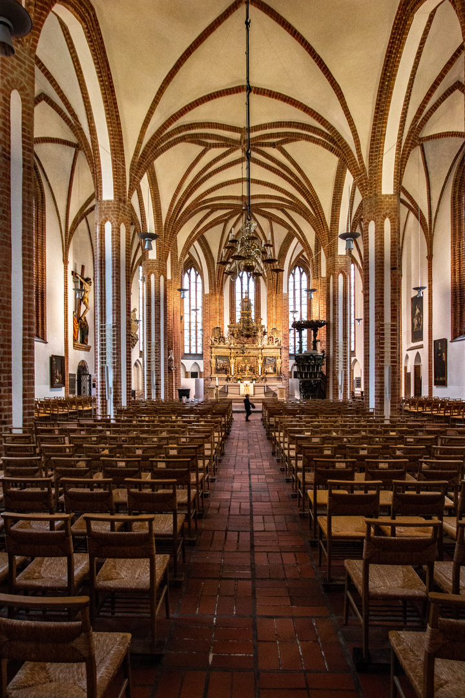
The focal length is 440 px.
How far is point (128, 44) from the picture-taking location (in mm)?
12203

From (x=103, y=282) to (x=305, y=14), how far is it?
9.24 metres

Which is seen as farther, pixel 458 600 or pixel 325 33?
pixel 325 33

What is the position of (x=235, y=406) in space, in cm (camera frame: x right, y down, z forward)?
(16, 328, 2523)

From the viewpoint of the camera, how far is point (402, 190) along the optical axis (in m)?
20.3

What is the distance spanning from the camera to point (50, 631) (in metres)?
1.52

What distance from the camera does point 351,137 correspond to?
14477 mm

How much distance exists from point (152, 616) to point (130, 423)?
6.70 meters

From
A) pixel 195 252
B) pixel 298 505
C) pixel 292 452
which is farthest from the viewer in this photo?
pixel 195 252

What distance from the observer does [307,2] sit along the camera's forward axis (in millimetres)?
11273

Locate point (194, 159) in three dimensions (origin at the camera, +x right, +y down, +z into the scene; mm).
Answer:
(-1696, -8478, 19969)

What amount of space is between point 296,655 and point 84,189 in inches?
860

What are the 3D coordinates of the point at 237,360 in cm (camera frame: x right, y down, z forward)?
(37, 91, 3378)

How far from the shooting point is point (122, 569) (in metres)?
2.98

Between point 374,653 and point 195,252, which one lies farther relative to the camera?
point 195,252

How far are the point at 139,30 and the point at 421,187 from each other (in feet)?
45.2

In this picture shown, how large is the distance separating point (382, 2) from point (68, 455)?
12.7 meters

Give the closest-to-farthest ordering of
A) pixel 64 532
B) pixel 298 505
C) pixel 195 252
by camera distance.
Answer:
pixel 64 532
pixel 298 505
pixel 195 252

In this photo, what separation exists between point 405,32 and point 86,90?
877 centimetres

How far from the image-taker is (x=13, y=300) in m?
7.49

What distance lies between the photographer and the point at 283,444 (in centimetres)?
812

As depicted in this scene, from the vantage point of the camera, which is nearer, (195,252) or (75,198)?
(75,198)

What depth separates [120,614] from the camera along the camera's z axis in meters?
3.17
